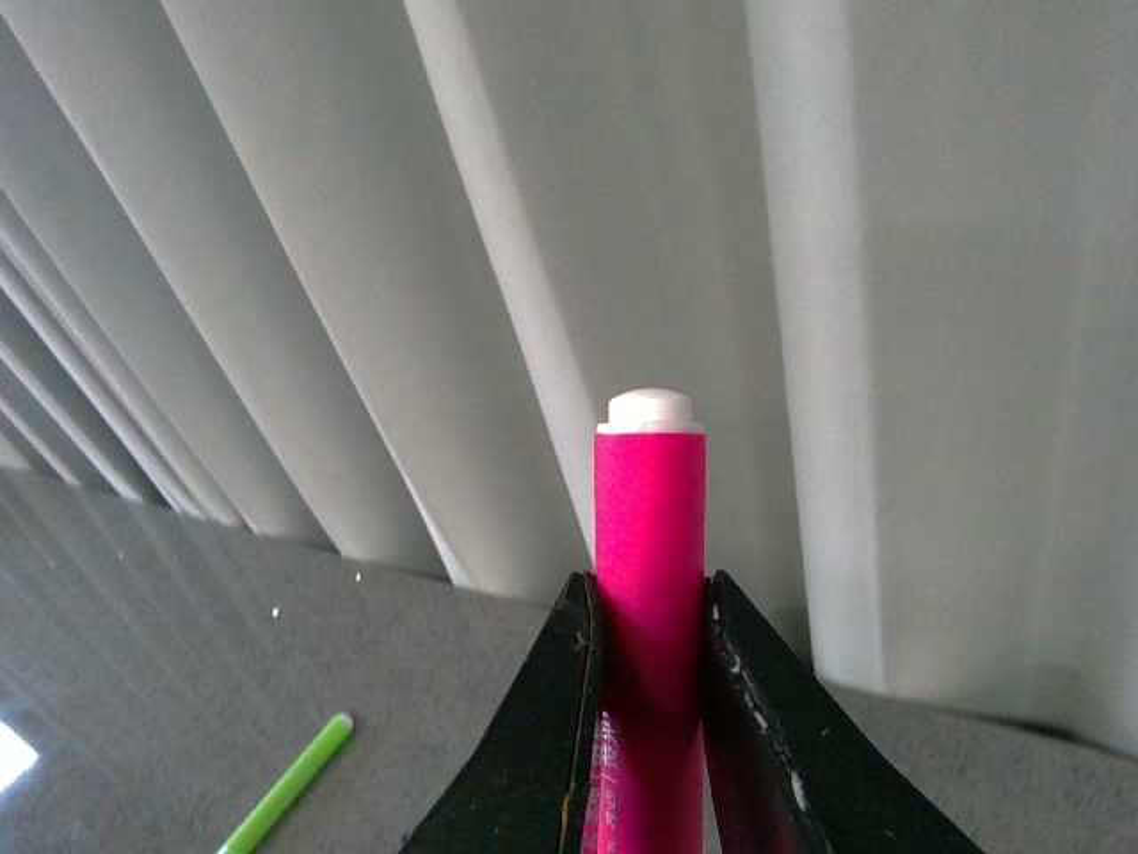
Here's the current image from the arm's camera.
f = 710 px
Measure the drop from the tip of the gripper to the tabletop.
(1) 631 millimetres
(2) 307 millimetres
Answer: 2
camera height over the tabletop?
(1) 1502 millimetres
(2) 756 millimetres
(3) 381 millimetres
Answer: 3
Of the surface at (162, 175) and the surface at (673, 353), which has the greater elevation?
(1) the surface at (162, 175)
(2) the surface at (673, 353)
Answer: 1
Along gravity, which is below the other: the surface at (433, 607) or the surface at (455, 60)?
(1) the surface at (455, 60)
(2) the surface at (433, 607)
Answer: 2
